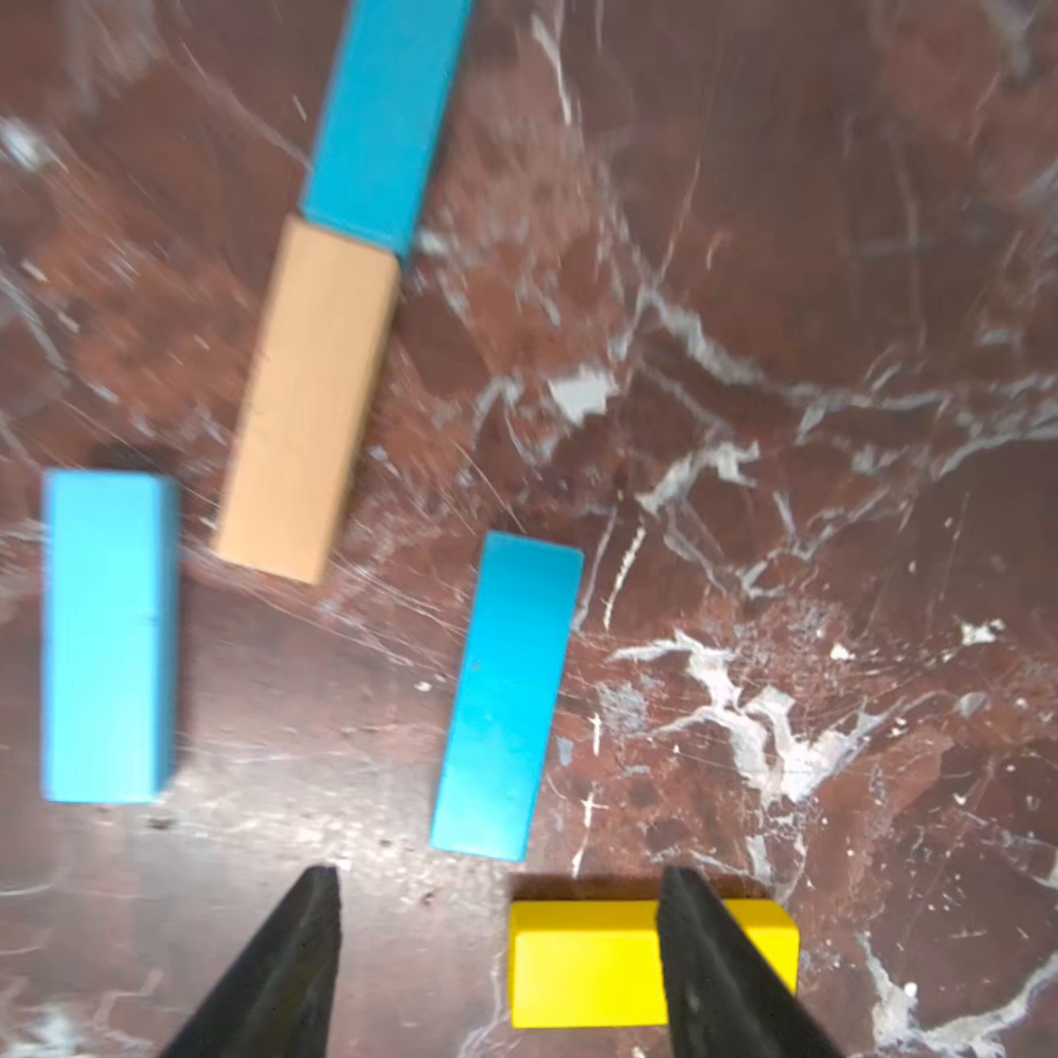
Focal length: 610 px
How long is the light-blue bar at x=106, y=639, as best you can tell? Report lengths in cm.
8.8 cm
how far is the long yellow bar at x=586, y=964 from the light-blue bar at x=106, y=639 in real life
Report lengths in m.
0.168 m
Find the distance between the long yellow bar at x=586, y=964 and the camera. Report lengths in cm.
18.8 cm
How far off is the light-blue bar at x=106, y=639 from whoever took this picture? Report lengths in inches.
6.7 in
